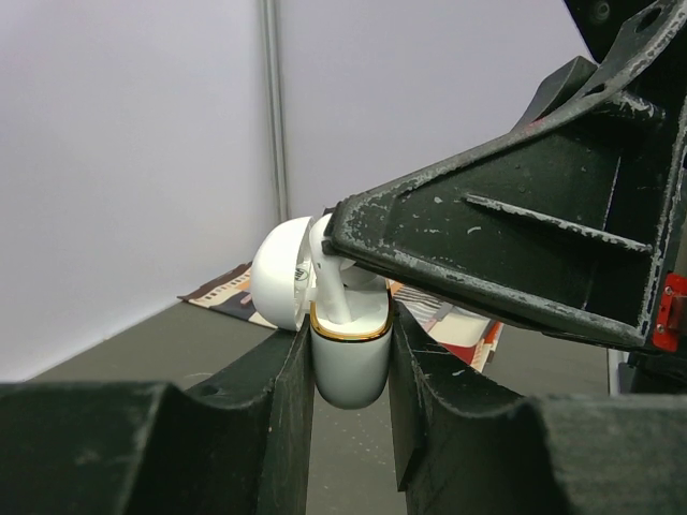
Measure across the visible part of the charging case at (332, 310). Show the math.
True span ≈ 5.2 cm
Opposite edges: (272, 231), (386, 380)
Apparent span = sqrt((386 - 272)^2 + (380 - 231)^2) = 188 px
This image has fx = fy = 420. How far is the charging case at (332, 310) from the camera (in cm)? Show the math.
Distance from the camera = focal length * true span / apparent span = 420 * 5.2 / 188 = 11.6 cm
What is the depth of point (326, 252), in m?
0.107
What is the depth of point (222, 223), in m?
0.897
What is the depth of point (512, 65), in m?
0.720
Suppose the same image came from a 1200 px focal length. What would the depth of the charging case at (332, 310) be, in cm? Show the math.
Distance from the camera = focal length * true span / apparent span = 1200 * 5.2 / 188 = 33.2 cm
